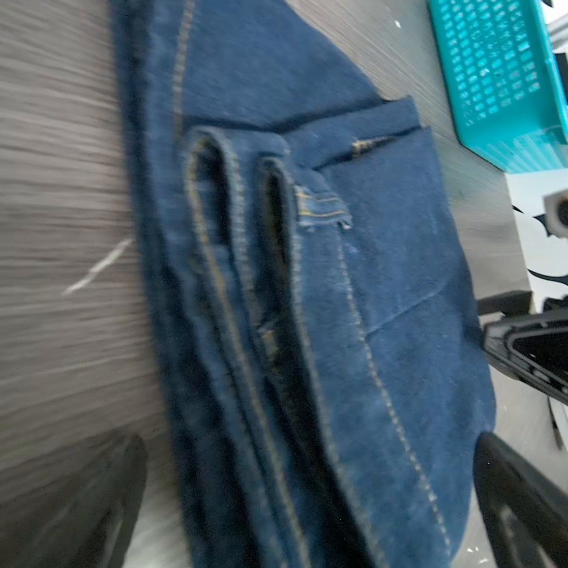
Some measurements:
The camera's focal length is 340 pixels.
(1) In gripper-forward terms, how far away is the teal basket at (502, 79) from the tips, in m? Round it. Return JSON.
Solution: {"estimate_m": 0.35}
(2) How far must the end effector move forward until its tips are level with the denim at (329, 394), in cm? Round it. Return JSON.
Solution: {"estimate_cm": 2}
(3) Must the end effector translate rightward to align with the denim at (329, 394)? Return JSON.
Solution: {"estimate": true}
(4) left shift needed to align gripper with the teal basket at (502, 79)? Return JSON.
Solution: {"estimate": false}
